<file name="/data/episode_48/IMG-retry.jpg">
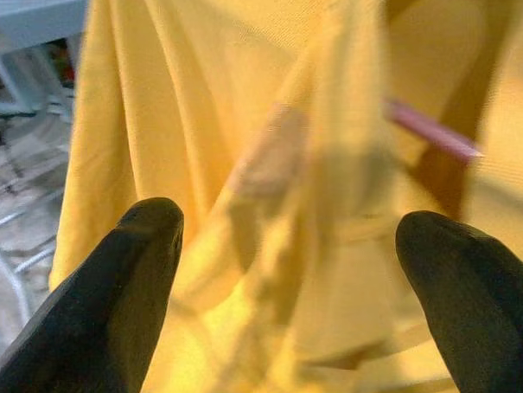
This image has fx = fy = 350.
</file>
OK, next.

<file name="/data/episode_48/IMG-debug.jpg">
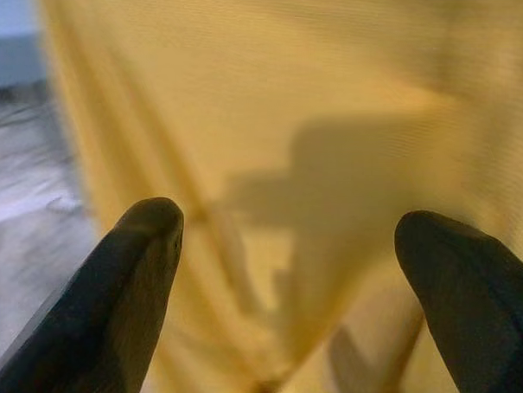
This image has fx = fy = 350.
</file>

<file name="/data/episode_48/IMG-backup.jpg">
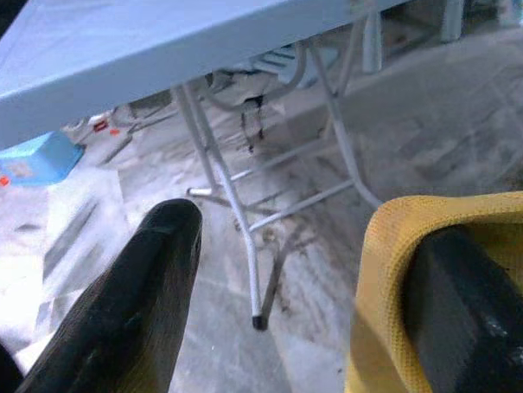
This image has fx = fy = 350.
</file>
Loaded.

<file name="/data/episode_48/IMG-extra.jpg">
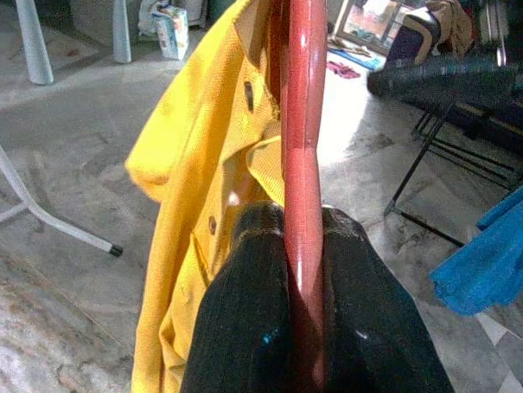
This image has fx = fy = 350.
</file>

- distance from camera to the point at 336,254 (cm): 7
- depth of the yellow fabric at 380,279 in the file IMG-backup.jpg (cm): 8
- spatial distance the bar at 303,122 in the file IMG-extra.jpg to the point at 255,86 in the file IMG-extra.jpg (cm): 5
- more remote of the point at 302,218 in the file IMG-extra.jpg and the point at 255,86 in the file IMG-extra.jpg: point at 255,86 in the file IMG-extra.jpg
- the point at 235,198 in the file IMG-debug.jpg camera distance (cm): 17
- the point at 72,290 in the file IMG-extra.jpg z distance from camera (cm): 83
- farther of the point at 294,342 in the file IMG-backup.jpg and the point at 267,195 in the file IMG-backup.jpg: point at 267,195 in the file IMG-backup.jpg
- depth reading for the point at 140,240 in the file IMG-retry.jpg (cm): 7
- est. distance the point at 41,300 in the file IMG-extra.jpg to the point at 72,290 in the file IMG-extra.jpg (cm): 6
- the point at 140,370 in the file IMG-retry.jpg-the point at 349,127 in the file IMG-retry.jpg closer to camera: point at 140,370 in the file IMG-retry.jpg
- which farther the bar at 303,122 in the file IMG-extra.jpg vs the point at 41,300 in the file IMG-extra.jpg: point at 41,300 in the file IMG-extra.jpg
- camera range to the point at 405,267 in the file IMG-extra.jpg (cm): 114
